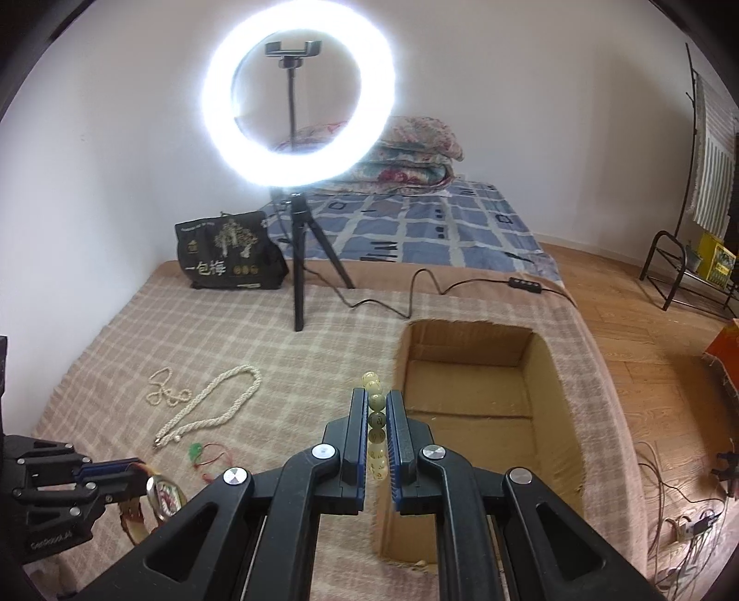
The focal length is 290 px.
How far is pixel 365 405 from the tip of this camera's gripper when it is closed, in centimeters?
2.1

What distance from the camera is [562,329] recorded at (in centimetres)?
38.7

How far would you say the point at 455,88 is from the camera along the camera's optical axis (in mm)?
1033

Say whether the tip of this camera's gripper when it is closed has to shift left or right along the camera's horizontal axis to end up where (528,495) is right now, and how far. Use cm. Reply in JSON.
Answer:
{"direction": "right", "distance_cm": 3.9}

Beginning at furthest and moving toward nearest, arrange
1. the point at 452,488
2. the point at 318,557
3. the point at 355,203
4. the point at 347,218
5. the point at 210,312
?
the point at 355,203
the point at 347,218
the point at 210,312
the point at 318,557
the point at 452,488

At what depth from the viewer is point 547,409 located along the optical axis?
251 mm

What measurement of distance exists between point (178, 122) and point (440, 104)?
3.977 feet

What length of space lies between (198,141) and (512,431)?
100.8 centimetres

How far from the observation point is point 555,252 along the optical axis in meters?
1.359

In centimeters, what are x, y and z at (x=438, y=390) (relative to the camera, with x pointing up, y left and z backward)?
(-8.0, -7.7, -31.5)

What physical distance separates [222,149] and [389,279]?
1.183 feet

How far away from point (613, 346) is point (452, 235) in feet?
2.532

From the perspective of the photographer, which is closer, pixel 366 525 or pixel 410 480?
pixel 410 480

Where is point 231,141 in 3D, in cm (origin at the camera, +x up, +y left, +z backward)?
(24.8, 19.3, -30.1)

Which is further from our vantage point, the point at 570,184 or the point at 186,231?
the point at 570,184

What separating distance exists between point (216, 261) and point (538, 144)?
1578mm

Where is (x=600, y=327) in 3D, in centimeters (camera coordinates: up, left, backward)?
(-2.6, -91.8, -86.9)

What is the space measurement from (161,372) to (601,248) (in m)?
2.131

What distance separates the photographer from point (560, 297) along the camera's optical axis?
1.516ft

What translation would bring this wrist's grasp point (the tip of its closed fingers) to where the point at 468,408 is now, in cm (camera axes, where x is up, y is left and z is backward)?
(-6.0, -10.6, -16.4)

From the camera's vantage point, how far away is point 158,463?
238 millimetres

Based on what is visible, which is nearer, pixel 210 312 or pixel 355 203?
pixel 210 312

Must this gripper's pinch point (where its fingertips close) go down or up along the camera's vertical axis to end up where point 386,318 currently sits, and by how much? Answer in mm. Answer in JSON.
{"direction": "up", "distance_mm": 40}

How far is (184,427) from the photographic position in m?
0.277

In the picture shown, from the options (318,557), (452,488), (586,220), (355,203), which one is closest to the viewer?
(452,488)

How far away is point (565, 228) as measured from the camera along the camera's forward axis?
1.356 meters

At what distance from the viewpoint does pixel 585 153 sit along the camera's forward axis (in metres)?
1.032
